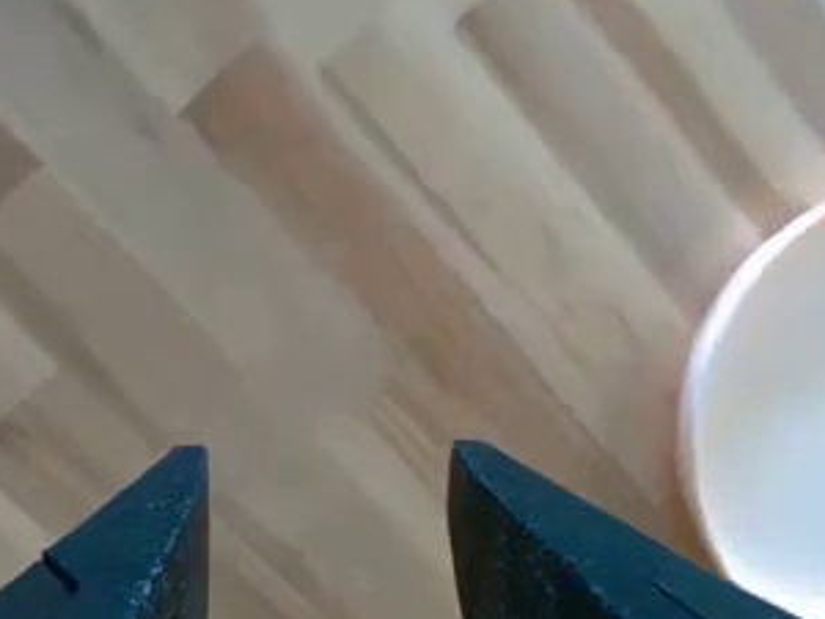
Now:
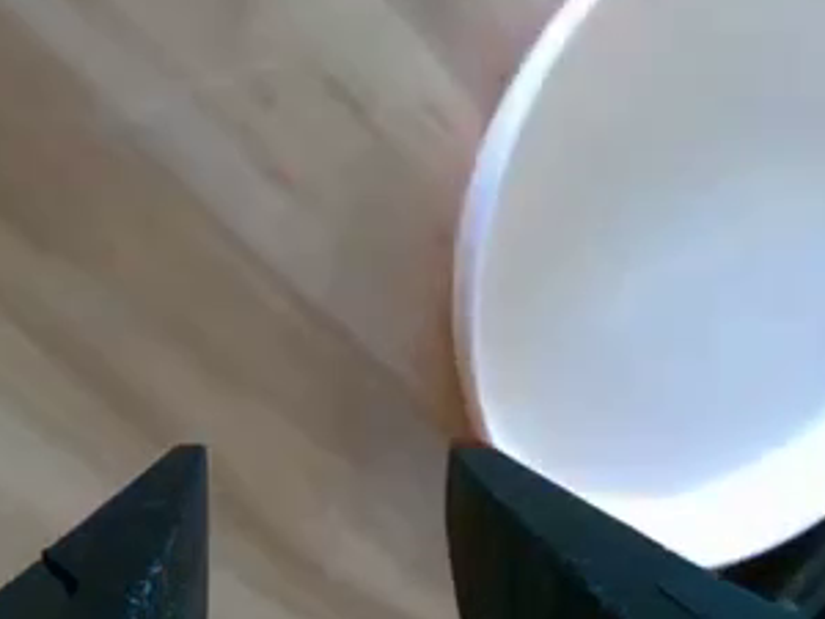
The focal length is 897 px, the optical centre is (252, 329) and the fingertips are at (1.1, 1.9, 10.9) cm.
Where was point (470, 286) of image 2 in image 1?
[694, 431]
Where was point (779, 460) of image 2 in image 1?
out of view
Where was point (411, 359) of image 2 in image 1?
[651, 481]
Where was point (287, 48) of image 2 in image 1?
[583, 286]
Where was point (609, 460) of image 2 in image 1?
[805, 566]
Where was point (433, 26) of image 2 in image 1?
[666, 278]
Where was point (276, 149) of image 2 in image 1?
[576, 343]
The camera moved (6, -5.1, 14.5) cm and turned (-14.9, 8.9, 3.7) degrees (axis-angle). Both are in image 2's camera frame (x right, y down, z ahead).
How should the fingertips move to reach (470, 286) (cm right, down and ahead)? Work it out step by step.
In image 1: (694, 431)
Lens distortion: small
With the camera's turn undone = (694, 431) rotated by (14.9, -8.9, -3.7) degrees = (532, 174)
Parallax in y = 174 - 286 = -112 px
Pixels from centre = 174 - 329 = -155 px
Depth = (focal length * move down - pixels from centre * move ahead) / parallax = (897 * (-5.1) - (-155) * 14.5) / (-112) = (-4574.7 - (-2247.5)) / (-112) = -2327.2 / (-112) = 20.8 cm
Right of the camera = (x - centre x) * depth / focal length = (470 - 252) * 20.8 / 897 = 5.1 cm
Down from the camera = (y - centre y) * depth / focal length = (286 - 329) * 20.8 / 897 = -1.0 cm
From the fingertips = (right, down, depth) - fingertips = (5.1, -1.0, 20.8) - (1.1, 1.9, 10.9) = (4.0, -2.9, 9.9) cm
Would the fingertips close on that exact spot? no
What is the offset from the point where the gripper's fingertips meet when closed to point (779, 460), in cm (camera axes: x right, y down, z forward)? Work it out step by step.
In image 1: out of view, so can't triangulate
Depth ~ 27.0 cm
Right of the camera = (x - centre x) * depth / focal length = (779 - 252) * 27.0 / 897 = 15.9 cm
Down from the camera = (y - centre y) * depth / focal length = (460 - 329) * 27.0 / 897 = 3.9 cm
From the fingertips = (right, down, depth) - fingertips = (15.9, 3.9, 27.0) - (1.1, 1.9, 10.9) = (14.8, 2.0, 16.1) cm
Would the fingertips close on that exact spot? no
